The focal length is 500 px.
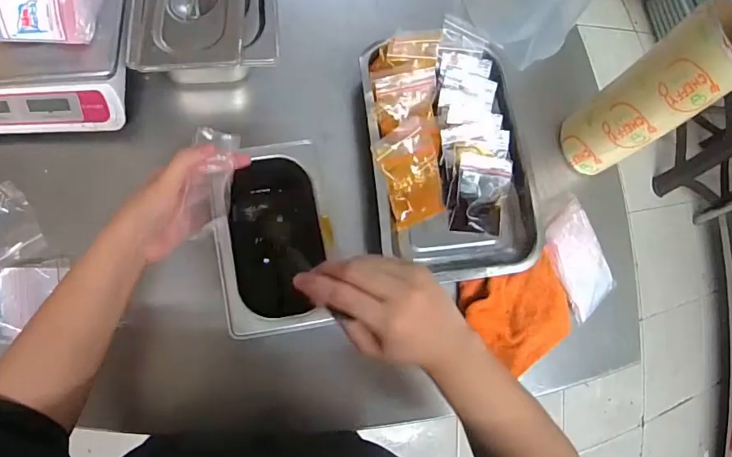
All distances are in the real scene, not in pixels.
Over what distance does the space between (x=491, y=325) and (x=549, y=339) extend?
9.1 centimetres

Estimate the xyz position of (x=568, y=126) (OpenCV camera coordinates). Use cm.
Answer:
(29.0, -12.5, 65.3)

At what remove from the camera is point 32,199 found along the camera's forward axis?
18.89 inches

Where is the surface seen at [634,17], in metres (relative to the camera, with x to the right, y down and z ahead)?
(1.414, -0.924, 2.084)

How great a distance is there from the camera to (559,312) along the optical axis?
23.47 inches

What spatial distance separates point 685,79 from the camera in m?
0.446

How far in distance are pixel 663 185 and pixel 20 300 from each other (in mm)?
2116

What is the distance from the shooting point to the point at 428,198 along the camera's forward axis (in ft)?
1.927

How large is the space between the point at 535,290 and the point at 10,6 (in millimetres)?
677

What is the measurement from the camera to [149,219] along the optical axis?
0.377m

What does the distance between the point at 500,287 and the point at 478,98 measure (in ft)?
0.764

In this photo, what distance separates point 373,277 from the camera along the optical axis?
341 mm

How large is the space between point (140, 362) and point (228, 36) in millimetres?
410

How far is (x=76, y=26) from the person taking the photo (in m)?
0.401

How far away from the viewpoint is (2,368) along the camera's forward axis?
12.51 inches

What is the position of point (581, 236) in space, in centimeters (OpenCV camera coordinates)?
(28.8, 2.2, 62.2)

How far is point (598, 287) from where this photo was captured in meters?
0.623
